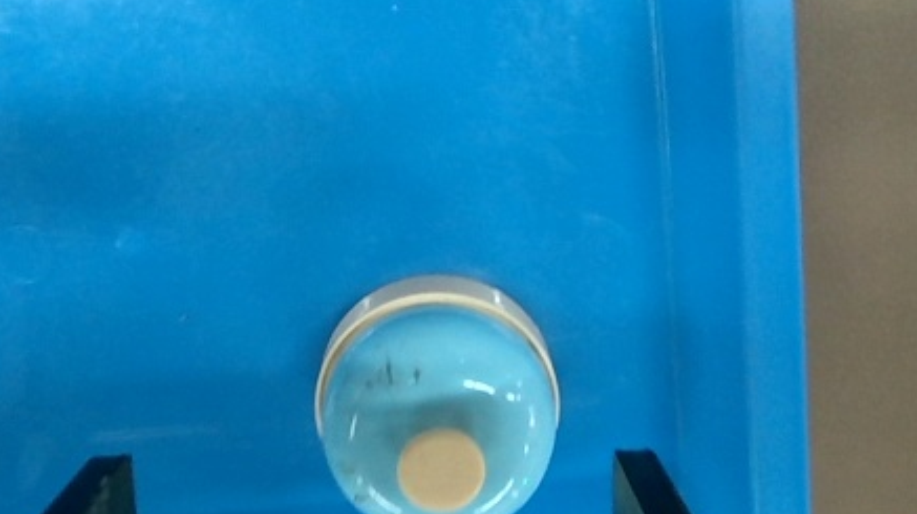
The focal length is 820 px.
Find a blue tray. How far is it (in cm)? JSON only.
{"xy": [68, 84], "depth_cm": 21.0}
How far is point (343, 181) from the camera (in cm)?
21.5
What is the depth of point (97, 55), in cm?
20.9
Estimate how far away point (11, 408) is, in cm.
22.9
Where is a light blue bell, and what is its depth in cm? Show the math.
Position in the image: (437, 403)
Opposite edges: (315, 408), (559, 408)
Span in pixels = 559 - 315 = 244 px
Physical span ~ 6.1 cm
Distance from the camera = focal length * physical span / span in pixels = 820 * 6.1 / 244 = 20.5 cm
